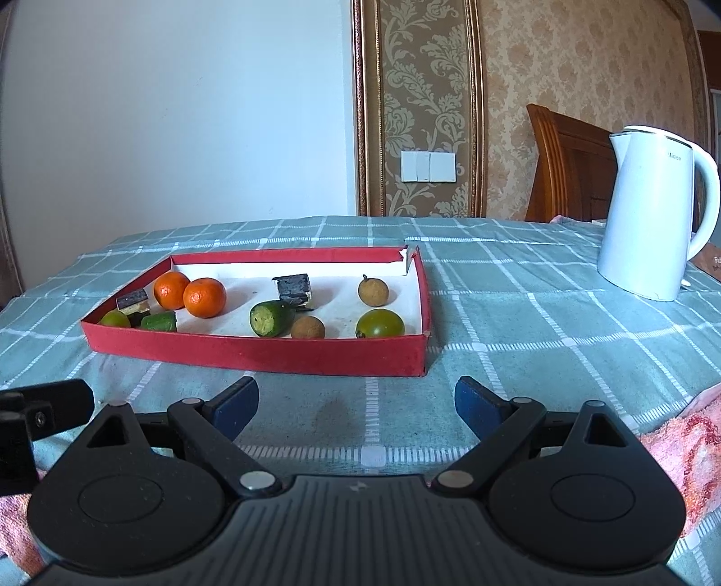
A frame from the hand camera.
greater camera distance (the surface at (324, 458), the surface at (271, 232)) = The surface at (271, 232).
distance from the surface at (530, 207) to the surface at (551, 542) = 123.9 centimeters.
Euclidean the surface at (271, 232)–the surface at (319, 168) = 40.4 centimeters.
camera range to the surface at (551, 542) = 3.6 centimeters.
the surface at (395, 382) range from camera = 22.8 centimeters.
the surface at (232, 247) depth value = 53.8 centimeters.
